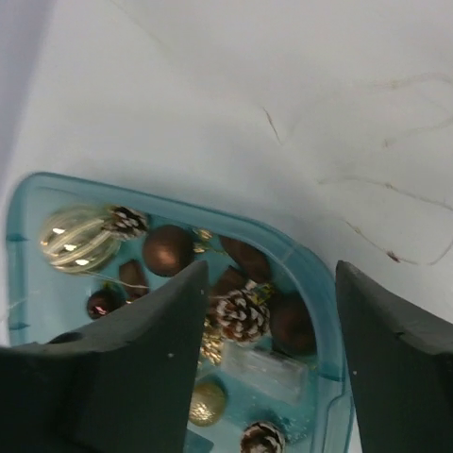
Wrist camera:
How far from the camera would you say the pine cone at (x=262, y=438) is? No need to be exact.
31 cm
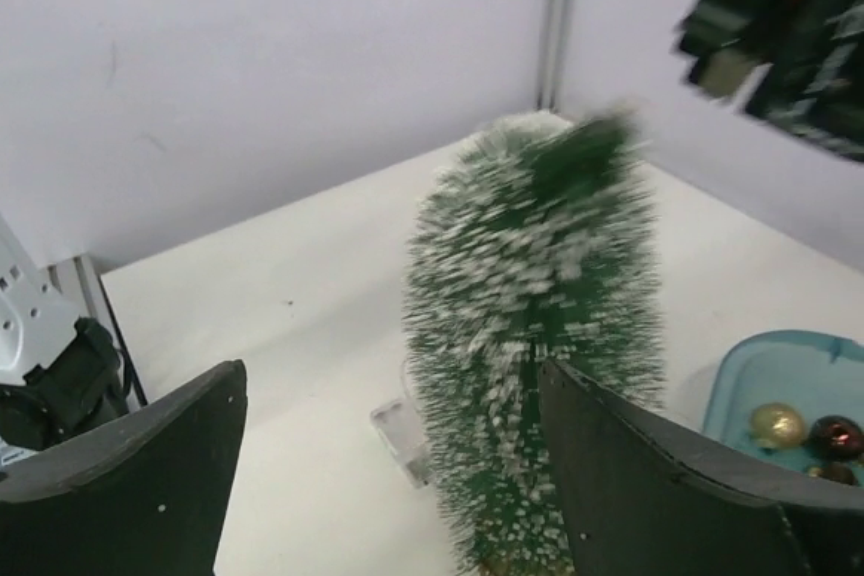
How far from the camera would you say the teal tray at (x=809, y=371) is? No need to be exact.
45 cm
